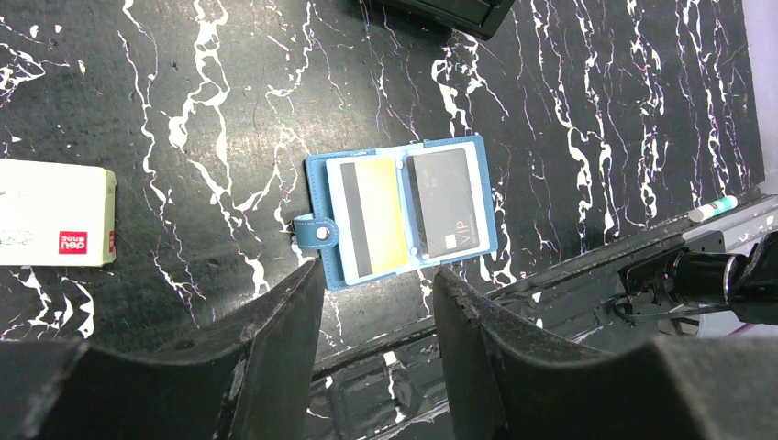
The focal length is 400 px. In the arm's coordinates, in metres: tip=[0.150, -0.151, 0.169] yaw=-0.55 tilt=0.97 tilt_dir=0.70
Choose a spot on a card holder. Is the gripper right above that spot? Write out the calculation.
Card holder: pixel (316, 231)
Going straight down, the gripper lands at: (288, 251)
Gap right in the picture ≈ 0.013 m
Gap up in the picture ≈ 0.015 m
Picture right, in the arm's axes = (cos(yaw), sin(yaw)) = (cos(-0.55), sin(-0.55)) = (0.853, -0.523)
Picture up, in the arm's axes = (-sin(yaw), cos(yaw)) = (0.523, 0.853)
Move = gap right × picture right + gap up × picture up = 0.013 × (0.853, -0.523) + 0.015 × (0.523, 0.853) = (0.019, 0.006) m
Target = tip + move = (0.150, -0.151) + (0.019, 0.006) = (0.169, -0.145) m
Distance to move = √(0.019² + 0.006²) = 0.01992 m
Lined up (within 0.02 m)? 0.01992 < 0.02, so yes
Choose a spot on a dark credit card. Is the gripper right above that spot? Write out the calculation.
Dark credit card: pixel (441, 192)
Going straight down, the gripper lands at: (288, 251)
Gap right in the picture ≈ 0.121 m
Gap up in the picture ≈ 0.047 m
Picture right, in the arm's axes = (cos(yaw), sin(yaw)) = (cos(-0.55), sin(-0.55)) = (0.853, -0.523)
Picture up, in the arm's axes = (-sin(yaw), cos(yaw)) = (0.523, 0.853)
Move = gap right × picture right + gap up × picture up = 0.121 × (0.853, -0.523) + 0.047 × (0.523, 0.853) = (0.128, -0.023) m
Target = tip + move = (0.150, -0.151) + (0.128, -0.023) = (0.278, -0.174) m
Distance to move = √(0.128² + (-0.023)²) = 0.130 m
Lined up (within 0.02 m)? 0.130 ≥ 0.02, so no
